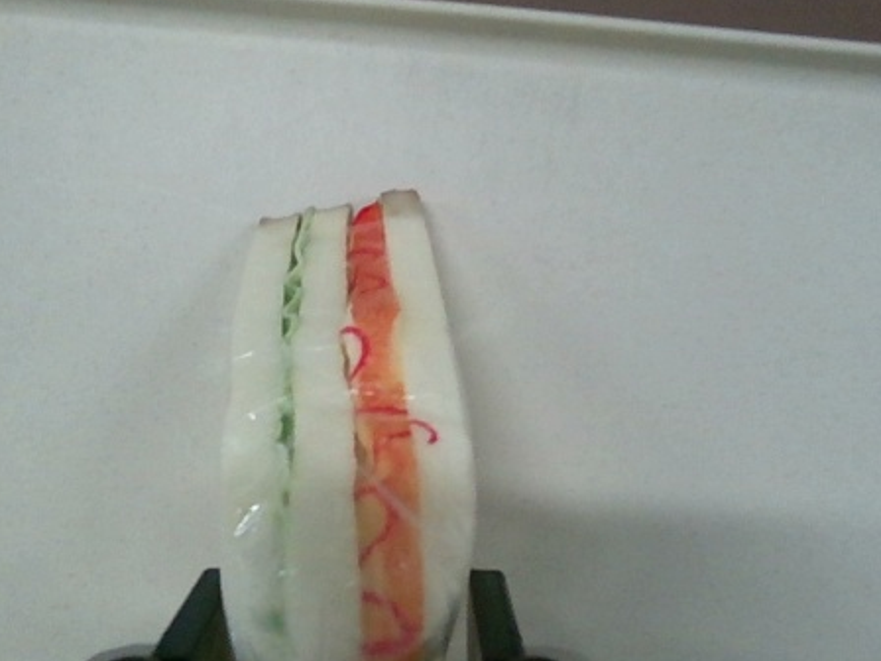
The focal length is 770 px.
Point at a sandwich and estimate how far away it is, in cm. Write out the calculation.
Position in the image: (349, 486)
Edge pixels: (225, 504), (476, 504)
Size in the image = 476 - 225 = 251 px
True size ≈ 4.8 cm
Distance = focal length * true size / size in the image = 770 * 4.8 / 251 = 14.7 cm
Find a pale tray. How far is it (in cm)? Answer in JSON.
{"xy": [762, 272], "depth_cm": 22.2}
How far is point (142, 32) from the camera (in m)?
0.220
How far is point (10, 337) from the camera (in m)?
0.220
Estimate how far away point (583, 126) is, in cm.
22.1
